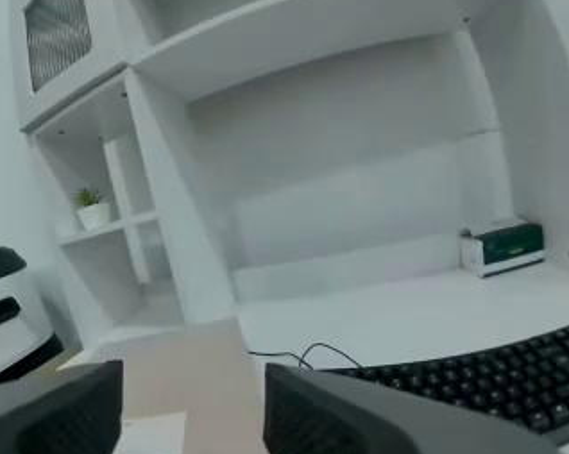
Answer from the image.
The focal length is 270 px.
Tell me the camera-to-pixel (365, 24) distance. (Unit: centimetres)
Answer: Approx. 45.9 cm.
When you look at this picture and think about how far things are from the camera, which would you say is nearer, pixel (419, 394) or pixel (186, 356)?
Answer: Pixel (419, 394).
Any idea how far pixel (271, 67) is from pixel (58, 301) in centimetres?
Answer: Approx. 115.2 cm.
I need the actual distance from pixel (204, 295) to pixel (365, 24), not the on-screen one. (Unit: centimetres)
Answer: Approx. 58.8 cm.
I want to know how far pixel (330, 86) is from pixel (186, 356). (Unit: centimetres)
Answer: Approx. 62.0 cm.
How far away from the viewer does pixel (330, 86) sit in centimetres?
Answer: Approx. 61.0 cm.
